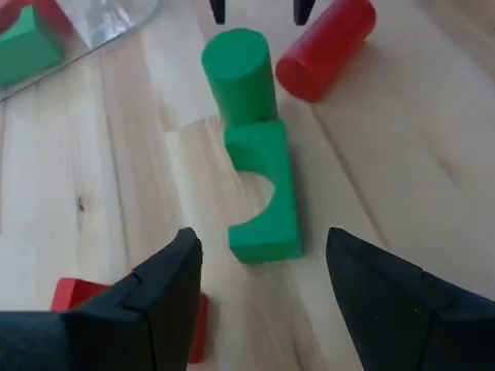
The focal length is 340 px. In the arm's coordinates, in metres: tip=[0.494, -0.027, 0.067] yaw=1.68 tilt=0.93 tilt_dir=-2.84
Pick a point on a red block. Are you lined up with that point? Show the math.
Red block: at (75, 290)
Spot straight below the gripper: (283, 289)
Gap right in the image ≈ -0.085 m
Gap up in the image ≈ -0.003 m
Image right, in the arm's axes = (cos(yaw), sin(yaw)) = (cos(1.68), sin(1.68)) = (-0.109, 0.994)
Image up, in the arm's axes = (-sin(yaw), cos(yaw)) = (-0.994, -0.109)
Move = gap right × image right + gap up × image up = -0.085 × (-0.109, 0.994) + (-0.003) × (-0.994, -0.109) = (0.012, -0.084) m
Target = tip + move = (0.494, -0.027) + (0.012, -0.084) = (0.506, -0.111) m
Length of the move = √(0.012² + (-0.084)²) = 0.085 m
Lined up (within 0.02 m)? 0.085 ≥ 0.02, so no
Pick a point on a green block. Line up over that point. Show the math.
Green block: at (4, 60)
Spot straight below the gripper: (283, 289)
Gap right in the image ≈ -0.181 m
Gap up in the image ≈ 0.163 m
Image right, in the arm's axes = (cos(yaw), sin(yaw)) = (cos(1.68), sin(1.68)) = (-0.109, 0.994)
Image up, in the arm's axes = (-sin(yaw), cos(yaw)) = (-0.994, -0.109)
Move = gap right × image right + gap up × image up = -0.181 × (-0.109, 0.994) + 0.163 × (-0.994, -0.109) = (-0.142, -0.198) m
Target = tip + move = (0.494, -0.027) + (-0.142, -0.198) = (0.352, -0.225) m
Length of the move = √((-0.142)² + (-0.198)²) = 0.244 m
Lined up already (within 0.02 m)? 0.244 ≥ 0.02, so no
